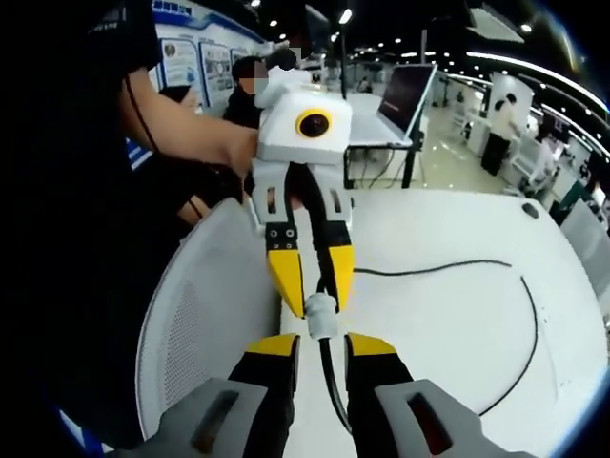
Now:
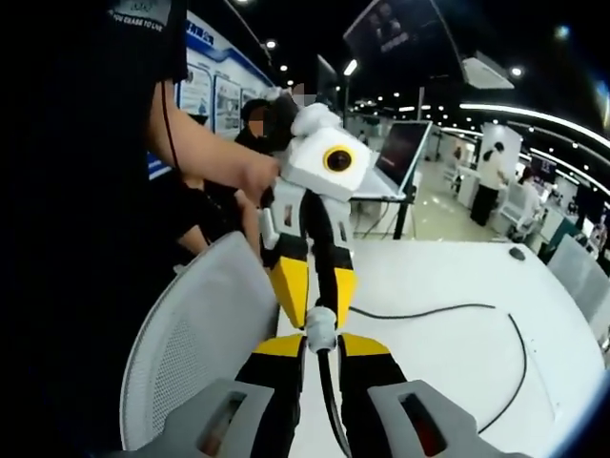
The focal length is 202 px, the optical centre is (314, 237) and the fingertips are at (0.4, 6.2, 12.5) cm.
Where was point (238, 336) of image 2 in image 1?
[244, 302]
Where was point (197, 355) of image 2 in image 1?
[205, 327]
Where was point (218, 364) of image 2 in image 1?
[226, 335]
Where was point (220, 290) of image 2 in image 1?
[221, 258]
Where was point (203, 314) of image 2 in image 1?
[207, 285]
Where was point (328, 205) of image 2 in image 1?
[317, 173]
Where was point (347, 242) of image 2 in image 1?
[342, 213]
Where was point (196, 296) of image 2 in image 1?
[198, 269]
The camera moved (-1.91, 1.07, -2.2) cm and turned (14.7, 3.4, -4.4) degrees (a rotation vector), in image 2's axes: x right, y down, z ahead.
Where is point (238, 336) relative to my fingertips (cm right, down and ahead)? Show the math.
Match in image 1: (244, 302)
Lens distortion: too large to triangulate
Depth by eye ≈ 28.0 cm
Right of the camera ≈ -12.1 cm
Down from the camera ≈ 15.8 cm
From the fingertips = (right, down, depth) - fingertips = (-12.1, 15.8, 28.0) - (0.4, 6.2, 12.5) = (-12.5, 9.6, 15.5) cm
Is that point where the fingertips would close? no
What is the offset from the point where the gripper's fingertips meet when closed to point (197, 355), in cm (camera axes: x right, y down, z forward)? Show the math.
Match in image 1: (205, 327)
Lens distortion: too large to triangulate
Depth by eye ≈ 20.2 cm
Right of the camera ≈ -15.5 cm
Down from the camera ≈ 15.6 cm
From the fingertips = (right, down, depth) - fingertips = (-15.5, 15.6, 20.2) - (0.4, 6.2, 12.5) = (-15.9, 9.4, 7.7) cm
Is that point where the fingertips would close? no
